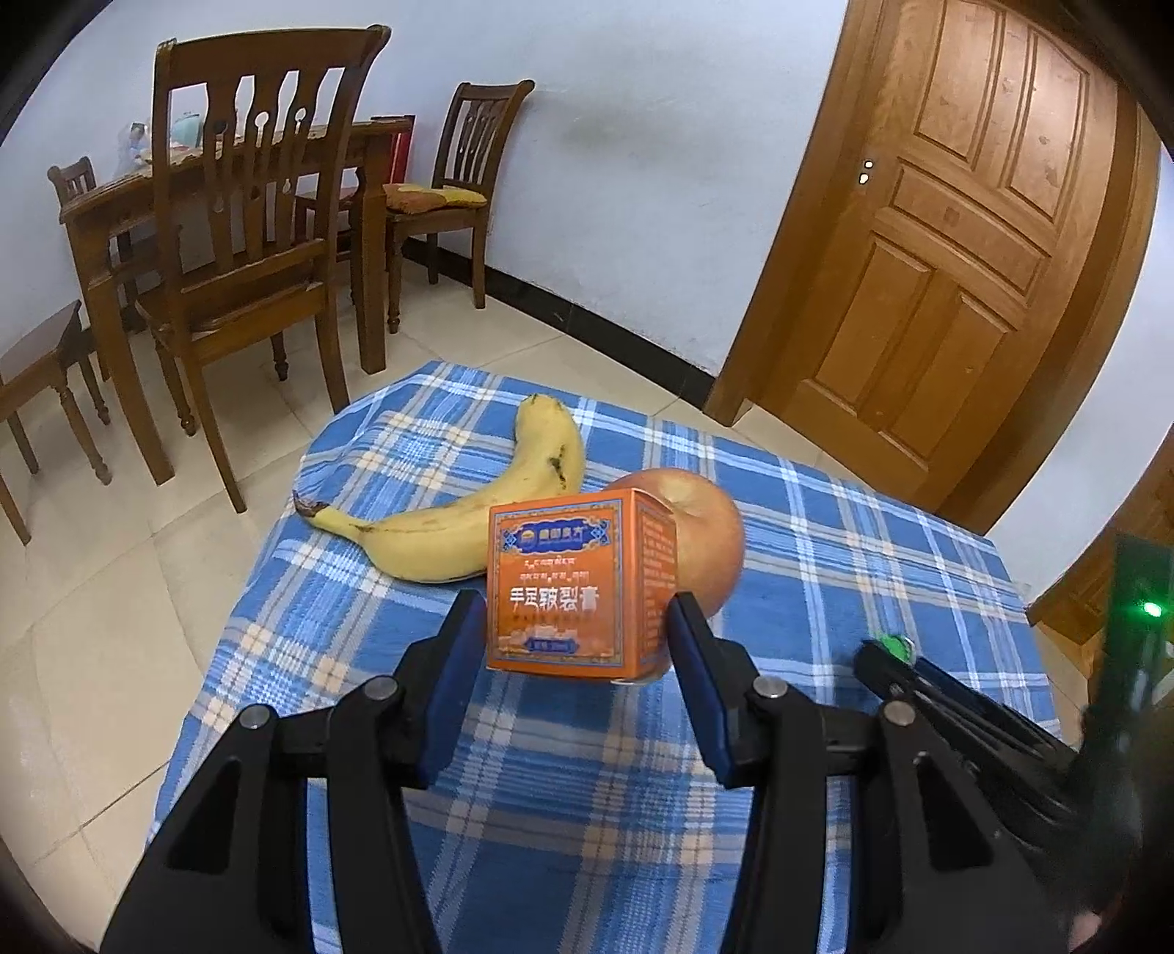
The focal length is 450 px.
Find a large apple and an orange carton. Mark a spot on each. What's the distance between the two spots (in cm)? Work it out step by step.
Large apple: pixel (711, 538), depth ≈ 16.1 cm
Orange carton: pixel (580, 588), depth ≈ 10.3 cm
Difference across the image ≈ 4.8 cm
Depth difference = 16.1 - 10.3 = 5.8 cm
Distance = √(difference across the image² + depth difference²) = √(4.8² + 5.8²) = 7.5 cm
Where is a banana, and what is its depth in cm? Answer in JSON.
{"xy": [438, 544], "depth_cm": 17.0}
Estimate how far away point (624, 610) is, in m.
0.096
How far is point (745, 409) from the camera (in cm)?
144.3
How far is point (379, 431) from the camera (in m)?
0.243
